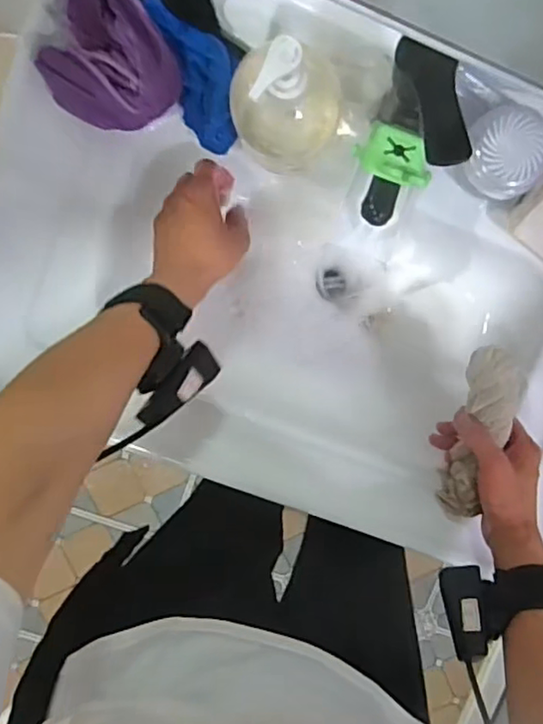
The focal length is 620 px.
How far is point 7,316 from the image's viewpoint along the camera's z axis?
21.63 inches

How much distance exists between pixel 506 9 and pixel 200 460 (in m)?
0.521

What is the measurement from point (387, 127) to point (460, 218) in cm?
13.6

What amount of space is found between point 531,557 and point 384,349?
26.6 cm

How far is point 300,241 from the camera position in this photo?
63.2 centimetres

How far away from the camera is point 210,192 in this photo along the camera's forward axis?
521mm

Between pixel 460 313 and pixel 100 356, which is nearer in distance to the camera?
pixel 100 356

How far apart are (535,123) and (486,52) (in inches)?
7.93

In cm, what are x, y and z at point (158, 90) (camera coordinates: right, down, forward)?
(-8.3, -20.3, 49.3)

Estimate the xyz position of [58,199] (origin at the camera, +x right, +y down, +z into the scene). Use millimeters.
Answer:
(-174, -133, 545)

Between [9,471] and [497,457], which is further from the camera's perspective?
[497,457]

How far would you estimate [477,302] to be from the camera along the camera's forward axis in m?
0.610

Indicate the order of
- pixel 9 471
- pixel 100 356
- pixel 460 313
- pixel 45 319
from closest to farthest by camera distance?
1. pixel 9 471
2. pixel 100 356
3. pixel 45 319
4. pixel 460 313

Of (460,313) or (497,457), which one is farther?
(460,313)

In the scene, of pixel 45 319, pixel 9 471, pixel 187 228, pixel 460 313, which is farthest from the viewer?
pixel 460 313

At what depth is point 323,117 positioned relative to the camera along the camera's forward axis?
1.683ft

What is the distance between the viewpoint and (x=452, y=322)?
24.76 inches

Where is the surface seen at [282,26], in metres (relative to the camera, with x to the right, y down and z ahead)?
(0.011, -0.270, 0.521)

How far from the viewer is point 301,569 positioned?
77.9cm

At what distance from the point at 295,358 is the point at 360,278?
108 millimetres

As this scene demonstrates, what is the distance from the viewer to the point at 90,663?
1.430 feet

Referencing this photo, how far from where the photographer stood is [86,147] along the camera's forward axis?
0.535 m

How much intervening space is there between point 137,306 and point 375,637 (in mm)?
461
